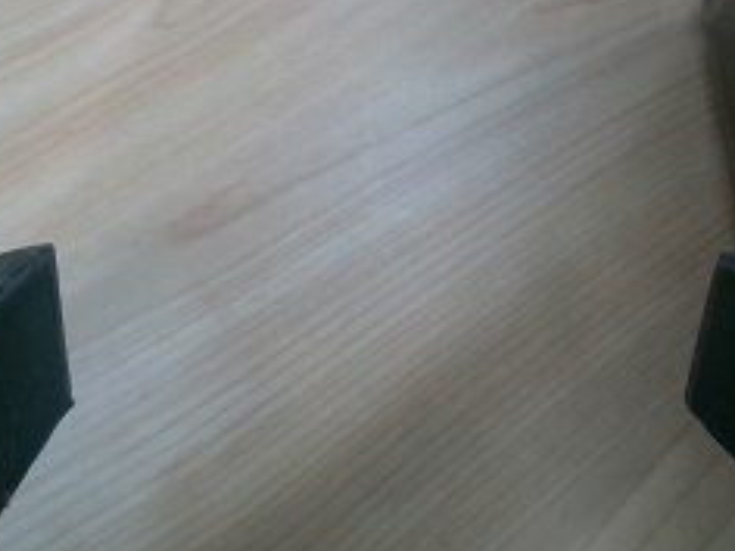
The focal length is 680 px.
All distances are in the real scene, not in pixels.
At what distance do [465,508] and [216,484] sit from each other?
4.9cm

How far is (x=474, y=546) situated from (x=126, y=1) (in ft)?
0.517

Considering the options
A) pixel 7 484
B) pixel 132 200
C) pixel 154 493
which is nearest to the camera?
pixel 7 484

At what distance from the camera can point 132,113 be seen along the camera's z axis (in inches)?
6.36

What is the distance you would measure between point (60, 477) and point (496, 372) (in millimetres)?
91

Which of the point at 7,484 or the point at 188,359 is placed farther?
the point at 188,359

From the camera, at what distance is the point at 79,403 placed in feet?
0.440

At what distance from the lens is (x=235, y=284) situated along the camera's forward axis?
0.147m

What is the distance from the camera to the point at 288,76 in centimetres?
17.0

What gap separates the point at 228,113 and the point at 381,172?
41 millimetres

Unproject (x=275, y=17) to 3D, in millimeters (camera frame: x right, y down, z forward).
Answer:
(-25, -69, 178)

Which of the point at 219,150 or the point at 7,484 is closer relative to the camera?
the point at 7,484

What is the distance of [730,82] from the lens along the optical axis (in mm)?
183

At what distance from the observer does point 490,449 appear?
14.0 cm

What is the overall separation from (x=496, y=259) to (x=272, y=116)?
2.53 inches

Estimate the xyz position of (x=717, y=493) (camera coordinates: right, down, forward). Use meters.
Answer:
(0.070, 0.044, 0.142)

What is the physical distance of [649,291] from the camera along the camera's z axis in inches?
6.21

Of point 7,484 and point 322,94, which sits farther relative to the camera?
point 322,94

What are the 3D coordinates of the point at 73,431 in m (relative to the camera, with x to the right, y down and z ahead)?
(-0.059, 0.031, 0.132)

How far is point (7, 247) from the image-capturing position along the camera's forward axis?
145 mm

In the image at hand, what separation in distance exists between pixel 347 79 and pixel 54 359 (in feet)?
0.366

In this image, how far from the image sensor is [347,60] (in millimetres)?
174

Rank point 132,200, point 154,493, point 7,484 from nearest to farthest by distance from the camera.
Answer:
point 7,484
point 154,493
point 132,200
